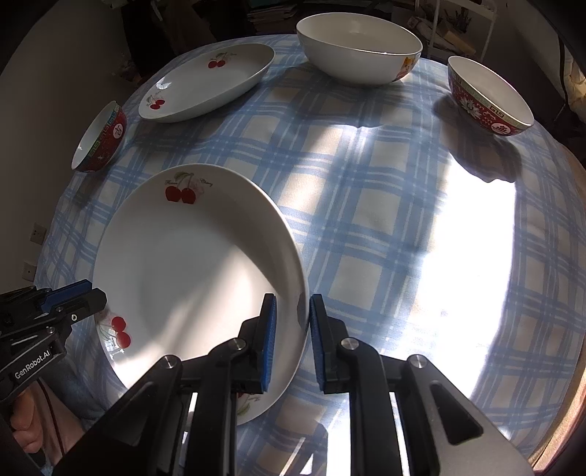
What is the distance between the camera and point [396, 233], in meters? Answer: 0.142
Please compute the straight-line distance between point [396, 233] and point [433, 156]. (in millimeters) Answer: 81
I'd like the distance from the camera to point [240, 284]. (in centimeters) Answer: 14.6
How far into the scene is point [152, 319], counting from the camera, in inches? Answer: 5.9
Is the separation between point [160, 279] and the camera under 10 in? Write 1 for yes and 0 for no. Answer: 1
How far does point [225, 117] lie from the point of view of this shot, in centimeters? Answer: 19.8
